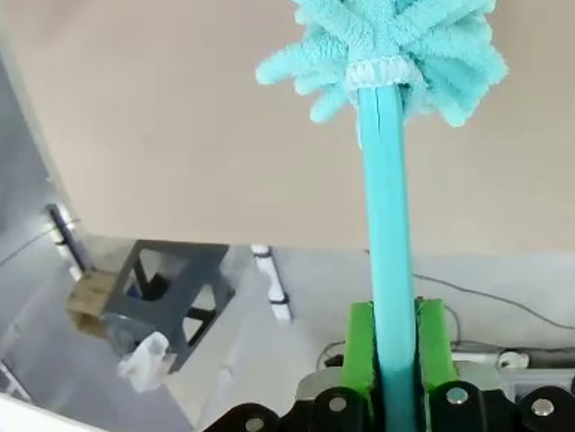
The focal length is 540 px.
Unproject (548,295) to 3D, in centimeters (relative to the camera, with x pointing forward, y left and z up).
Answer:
(158.7, -83.1, -26.9)

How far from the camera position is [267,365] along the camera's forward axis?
2.29 meters

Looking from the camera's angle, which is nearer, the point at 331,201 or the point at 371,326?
the point at 371,326

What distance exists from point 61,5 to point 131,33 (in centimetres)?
8.4

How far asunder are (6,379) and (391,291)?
399.3 cm

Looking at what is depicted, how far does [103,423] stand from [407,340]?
12.314ft

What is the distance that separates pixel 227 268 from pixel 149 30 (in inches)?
62.68

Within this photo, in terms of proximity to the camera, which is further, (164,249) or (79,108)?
(164,249)

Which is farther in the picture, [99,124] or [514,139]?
[99,124]

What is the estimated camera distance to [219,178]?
0.53 meters

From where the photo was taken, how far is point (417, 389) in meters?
0.12

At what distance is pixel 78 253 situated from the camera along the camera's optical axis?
2.24 meters

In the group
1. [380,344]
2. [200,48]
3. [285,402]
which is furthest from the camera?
[285,402]

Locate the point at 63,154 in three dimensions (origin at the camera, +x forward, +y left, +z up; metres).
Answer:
(0.577, 0.256, 0.066)

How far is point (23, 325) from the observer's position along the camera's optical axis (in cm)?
203.2

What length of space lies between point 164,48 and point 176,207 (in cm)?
17.8

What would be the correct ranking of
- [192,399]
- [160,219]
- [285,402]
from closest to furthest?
[160,219]
[285,402]
[192,399]

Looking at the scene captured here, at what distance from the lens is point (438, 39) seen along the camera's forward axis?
0.11 metres

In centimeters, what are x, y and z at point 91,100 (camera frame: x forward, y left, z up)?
(51.8, 20.1, 11.3)

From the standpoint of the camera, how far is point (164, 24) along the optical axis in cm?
44.1

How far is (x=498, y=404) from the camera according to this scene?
10.3 cm

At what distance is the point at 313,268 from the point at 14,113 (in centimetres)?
127.5

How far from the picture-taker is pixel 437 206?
18.56 inches
